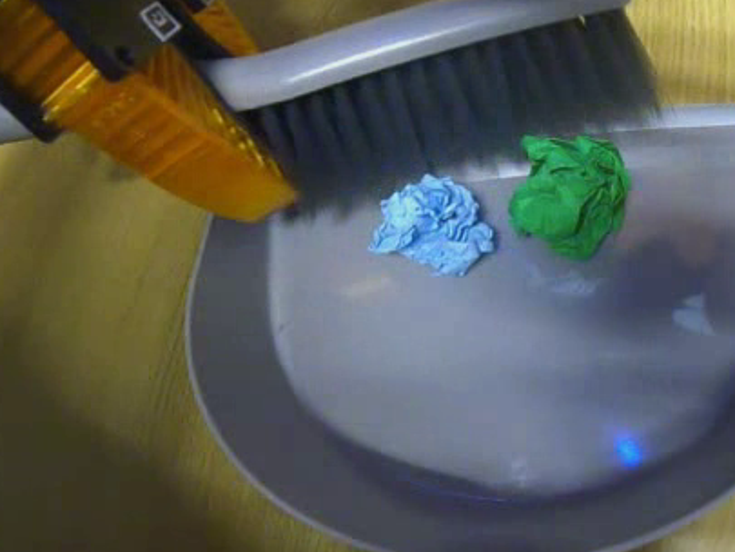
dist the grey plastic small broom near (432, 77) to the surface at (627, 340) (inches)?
I get 4in.
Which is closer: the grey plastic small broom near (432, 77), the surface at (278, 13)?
The grey plastic small broom near (432, 77) is in front.
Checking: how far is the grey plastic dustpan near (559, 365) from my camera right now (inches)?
The depth is 7in.
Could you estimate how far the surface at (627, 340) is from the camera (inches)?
Its depth is about 7in.
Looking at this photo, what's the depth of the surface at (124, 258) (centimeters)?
It's about 28cm away.
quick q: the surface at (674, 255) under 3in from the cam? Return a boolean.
false
